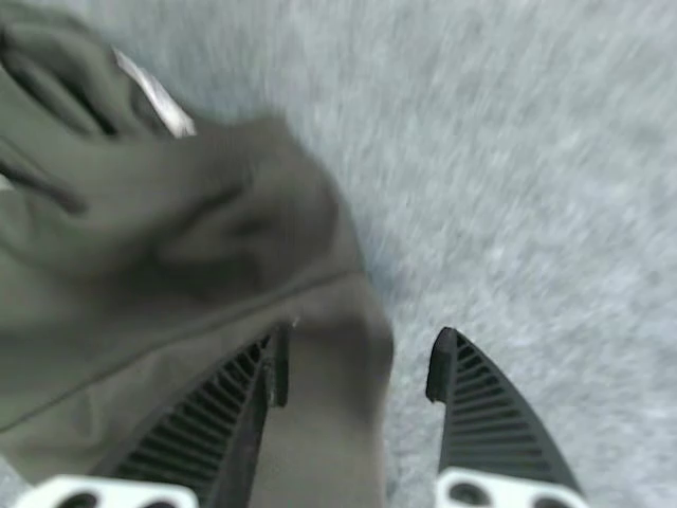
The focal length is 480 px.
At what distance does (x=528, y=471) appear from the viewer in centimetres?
8.0

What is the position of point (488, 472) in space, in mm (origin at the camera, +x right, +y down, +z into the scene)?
(26, 37, 79)

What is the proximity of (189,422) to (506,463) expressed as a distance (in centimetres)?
5.7

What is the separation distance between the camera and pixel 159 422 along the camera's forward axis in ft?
0.290

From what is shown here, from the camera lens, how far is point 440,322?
0.185 metres

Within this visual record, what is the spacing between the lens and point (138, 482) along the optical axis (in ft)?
0.251

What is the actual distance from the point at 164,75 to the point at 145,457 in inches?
7.78

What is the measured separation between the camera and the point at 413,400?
0.593 ft

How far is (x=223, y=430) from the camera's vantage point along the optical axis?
0.302 ft

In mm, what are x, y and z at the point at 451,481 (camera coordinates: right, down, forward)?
(18, 36, 75)

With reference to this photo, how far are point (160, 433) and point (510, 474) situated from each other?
0.060 meters

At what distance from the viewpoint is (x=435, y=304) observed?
187 millimetres

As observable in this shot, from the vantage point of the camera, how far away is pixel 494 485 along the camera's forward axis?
0.246 ft

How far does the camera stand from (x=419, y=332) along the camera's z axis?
0.187 metres

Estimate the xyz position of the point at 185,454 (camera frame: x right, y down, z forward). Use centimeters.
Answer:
(-2.6, 3.6, 8.5)
